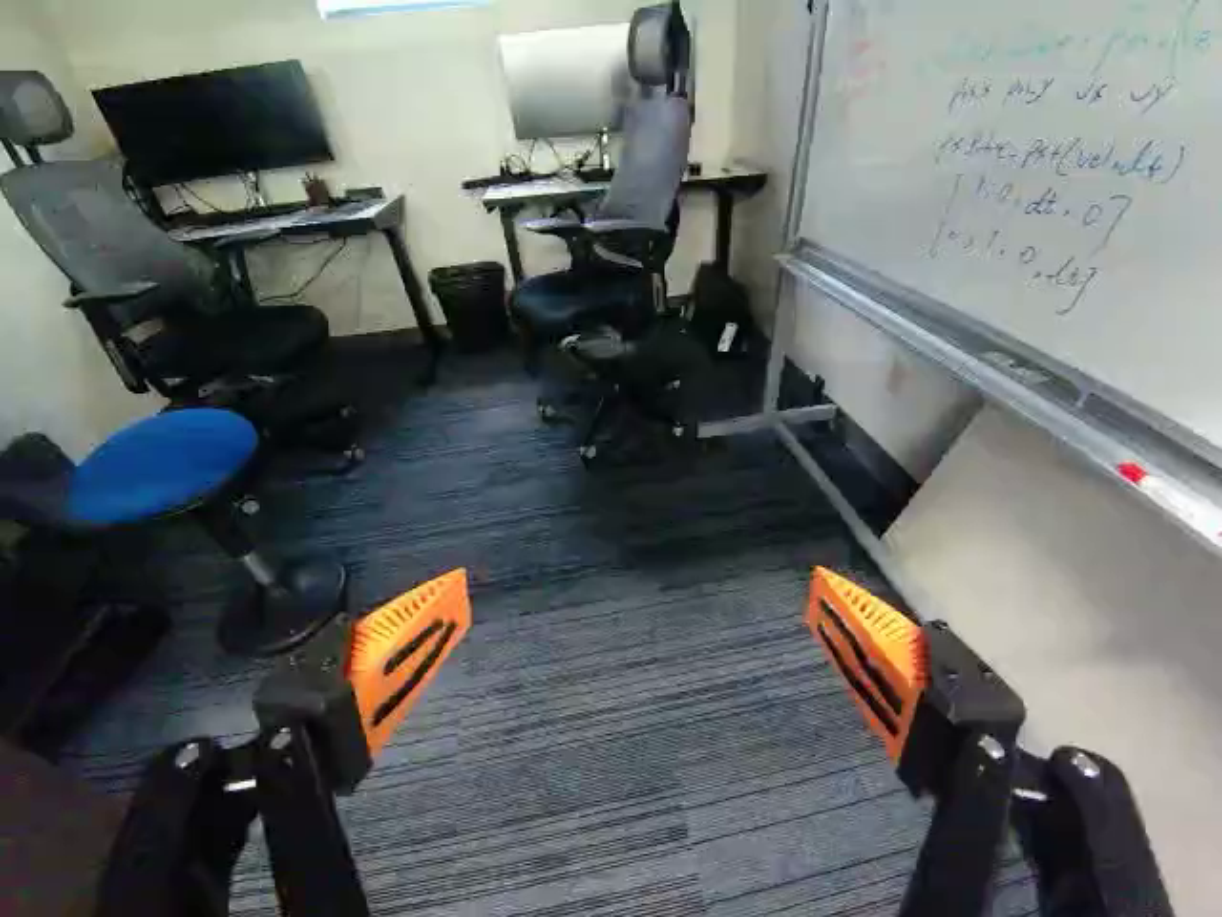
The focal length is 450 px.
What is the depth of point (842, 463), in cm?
159.5
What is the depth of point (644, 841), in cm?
82.7
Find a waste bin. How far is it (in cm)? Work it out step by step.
Pixel: (470, 302)
Edges: (465, 265), (476, 352)
Span in pixels = √((476 − 465)² + (352 − 265)²) = 88 px
Actual span ≈ 43.7 cm
Distance = focal length × actual span / span in pixels = 450 × 43.7 / 88 = 223.5 cm
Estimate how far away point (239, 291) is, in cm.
165.9
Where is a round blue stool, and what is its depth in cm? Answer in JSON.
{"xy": [165, 467], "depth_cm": 88.5}
